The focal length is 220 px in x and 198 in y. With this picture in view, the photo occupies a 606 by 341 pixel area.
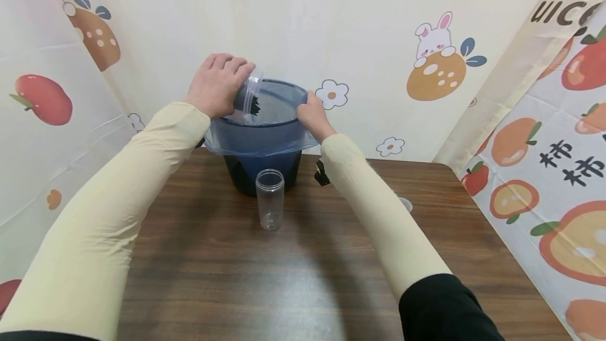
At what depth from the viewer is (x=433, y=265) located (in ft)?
0.760

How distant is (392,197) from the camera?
0.278 meters

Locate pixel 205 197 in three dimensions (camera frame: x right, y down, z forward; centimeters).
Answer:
(-26.3, 7.8, 59.1)

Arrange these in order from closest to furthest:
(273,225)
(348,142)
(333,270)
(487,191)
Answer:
(348,142) < (333,270) < (273,225) < (487,191)

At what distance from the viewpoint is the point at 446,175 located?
750 mm

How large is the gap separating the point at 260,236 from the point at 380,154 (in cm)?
49.4

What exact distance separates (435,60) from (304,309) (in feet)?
2.157

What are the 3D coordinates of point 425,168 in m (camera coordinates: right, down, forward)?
(0.430, -0.011, 0.771)

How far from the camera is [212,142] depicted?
0.457 metres

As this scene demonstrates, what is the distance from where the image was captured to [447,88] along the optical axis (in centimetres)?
55.9

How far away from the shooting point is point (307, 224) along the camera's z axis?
54.3cm

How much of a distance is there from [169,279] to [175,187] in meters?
0.276

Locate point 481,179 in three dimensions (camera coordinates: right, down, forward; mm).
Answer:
(512, 29, 632)

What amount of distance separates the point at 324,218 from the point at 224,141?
1.026 ft

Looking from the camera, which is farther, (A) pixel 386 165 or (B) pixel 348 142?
(A) pixel 386 165

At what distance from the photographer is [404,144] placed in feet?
2.327

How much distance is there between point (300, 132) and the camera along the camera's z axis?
444 millimetres

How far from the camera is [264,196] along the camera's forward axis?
45.3 centimetres

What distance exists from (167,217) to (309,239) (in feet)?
1.144

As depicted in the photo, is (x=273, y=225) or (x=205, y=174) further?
(x=205, y=174)

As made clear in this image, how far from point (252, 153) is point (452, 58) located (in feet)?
1.712

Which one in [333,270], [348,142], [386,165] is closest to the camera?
[348,142]
